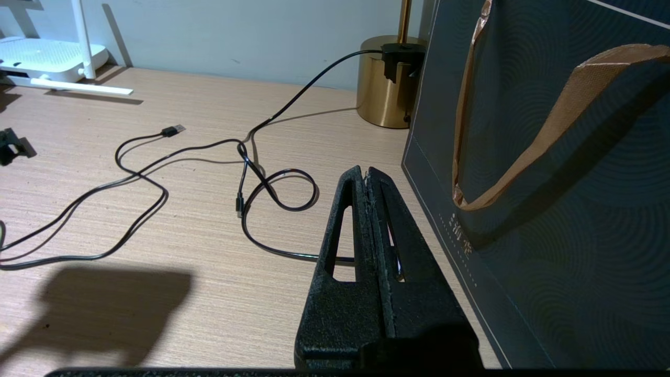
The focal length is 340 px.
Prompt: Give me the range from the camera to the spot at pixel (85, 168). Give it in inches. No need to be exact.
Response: around 18 in

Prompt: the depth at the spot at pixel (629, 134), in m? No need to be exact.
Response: around 0.17 m

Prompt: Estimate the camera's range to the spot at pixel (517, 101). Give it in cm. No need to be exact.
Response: around 23 cm

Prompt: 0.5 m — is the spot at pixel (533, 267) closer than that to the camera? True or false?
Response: true

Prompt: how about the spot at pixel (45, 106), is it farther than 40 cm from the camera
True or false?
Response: true

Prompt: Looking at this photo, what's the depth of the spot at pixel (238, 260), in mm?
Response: around 349 mm

